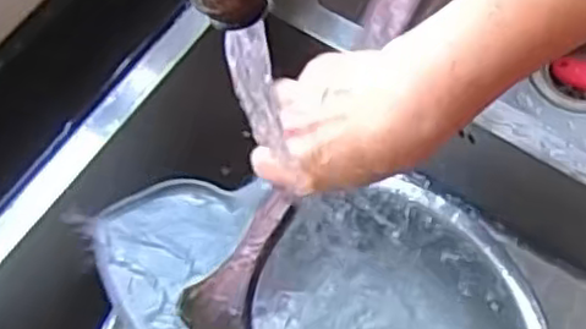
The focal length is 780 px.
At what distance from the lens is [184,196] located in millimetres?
532

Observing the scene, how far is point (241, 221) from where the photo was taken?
1.668ft

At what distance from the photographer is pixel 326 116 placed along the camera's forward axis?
0.421 metres

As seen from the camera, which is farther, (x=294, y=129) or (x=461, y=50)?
(x=294, y=129)

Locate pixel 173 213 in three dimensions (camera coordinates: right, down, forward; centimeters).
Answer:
(-7.3, 3.0, 53.2)

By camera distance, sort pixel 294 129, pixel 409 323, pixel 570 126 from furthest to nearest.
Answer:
pixel 570 126 > pixel 409 323 > pixel 294 129

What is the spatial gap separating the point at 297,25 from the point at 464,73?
0.233 m

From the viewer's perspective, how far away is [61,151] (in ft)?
1.983

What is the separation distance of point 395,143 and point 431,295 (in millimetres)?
224

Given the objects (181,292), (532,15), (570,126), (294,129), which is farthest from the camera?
(570,126)

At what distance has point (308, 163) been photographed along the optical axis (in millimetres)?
432

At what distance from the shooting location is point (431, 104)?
15.25 inches

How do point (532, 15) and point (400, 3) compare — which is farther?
point (400, 3)

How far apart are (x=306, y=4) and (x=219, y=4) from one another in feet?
1.007

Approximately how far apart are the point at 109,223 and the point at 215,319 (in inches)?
4.31

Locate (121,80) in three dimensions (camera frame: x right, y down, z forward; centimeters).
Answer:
(-12.3, -6.4, 61.0)

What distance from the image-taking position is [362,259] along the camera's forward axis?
0.610 metres

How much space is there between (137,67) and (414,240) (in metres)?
0.243

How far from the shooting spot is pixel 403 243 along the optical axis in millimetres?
606

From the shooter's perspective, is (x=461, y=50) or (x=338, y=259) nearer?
(x=461, y=50)

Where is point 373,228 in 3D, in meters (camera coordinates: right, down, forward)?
(0.063, 0.049, 0.614)

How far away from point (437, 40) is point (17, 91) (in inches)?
13.91

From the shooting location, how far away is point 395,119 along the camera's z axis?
1.301ft
